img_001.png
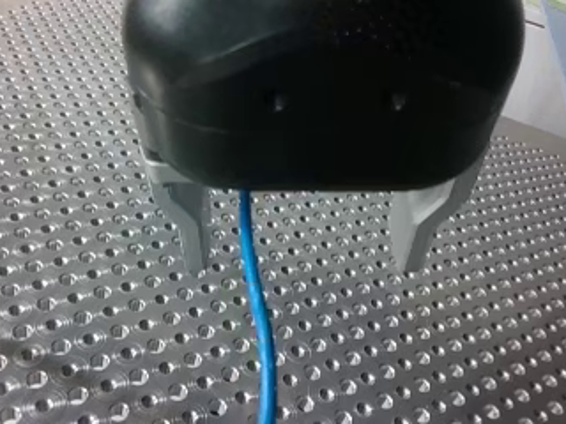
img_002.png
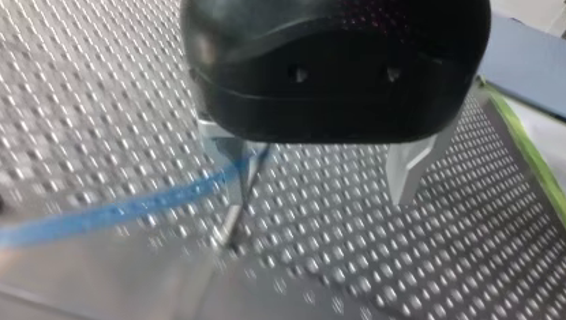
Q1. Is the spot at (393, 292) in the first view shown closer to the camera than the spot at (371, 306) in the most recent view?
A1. nope

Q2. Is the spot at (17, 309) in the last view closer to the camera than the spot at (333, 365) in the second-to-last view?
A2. yep

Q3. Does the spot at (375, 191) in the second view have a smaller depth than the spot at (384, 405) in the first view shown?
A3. nope

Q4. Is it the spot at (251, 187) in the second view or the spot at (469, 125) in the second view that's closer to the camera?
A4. spot at (251, 187) in the second view

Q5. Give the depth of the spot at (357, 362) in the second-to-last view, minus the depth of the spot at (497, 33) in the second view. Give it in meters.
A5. -0.803

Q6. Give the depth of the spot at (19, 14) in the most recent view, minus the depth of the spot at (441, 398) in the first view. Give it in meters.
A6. 0.084

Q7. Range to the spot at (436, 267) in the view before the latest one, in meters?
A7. 0.395

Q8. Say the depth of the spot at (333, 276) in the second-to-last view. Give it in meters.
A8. 0.354

